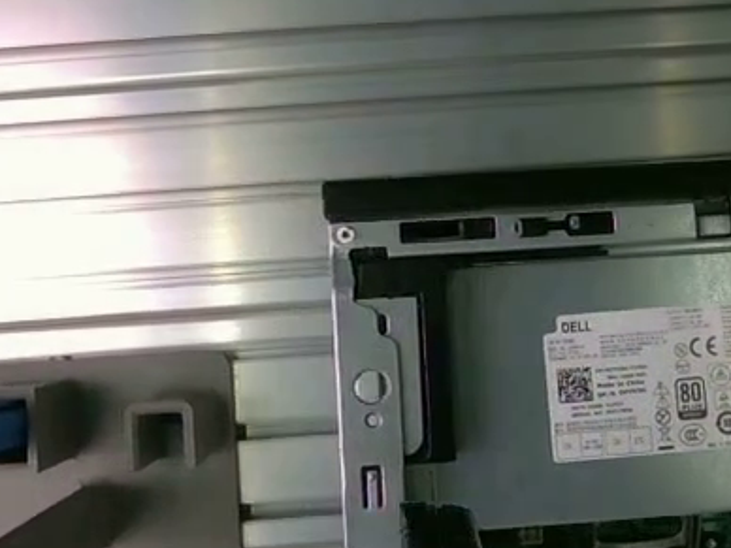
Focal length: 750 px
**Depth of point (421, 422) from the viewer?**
8.0 inches.

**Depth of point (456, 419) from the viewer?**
8.4 inches.

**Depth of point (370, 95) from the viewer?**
14.8 inches.

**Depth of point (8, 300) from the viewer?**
14.8 inches.

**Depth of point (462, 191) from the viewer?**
8.1 inches.

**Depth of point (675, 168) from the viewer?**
8.1 inches.

